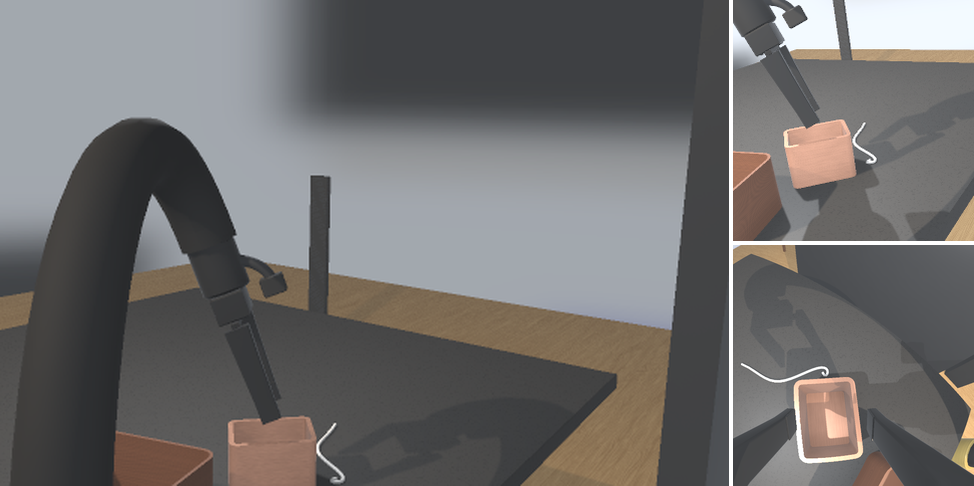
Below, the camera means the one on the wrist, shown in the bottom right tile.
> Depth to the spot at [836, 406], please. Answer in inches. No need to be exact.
The depth is 9 in.
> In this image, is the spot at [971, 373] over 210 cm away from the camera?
no
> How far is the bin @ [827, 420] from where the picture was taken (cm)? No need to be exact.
22 cm.
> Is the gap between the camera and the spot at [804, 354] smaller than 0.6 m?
yes
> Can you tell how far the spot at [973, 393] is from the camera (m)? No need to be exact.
1.35 m from the camera.
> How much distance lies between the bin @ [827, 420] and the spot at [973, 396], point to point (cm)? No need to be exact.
Around 200 cm.
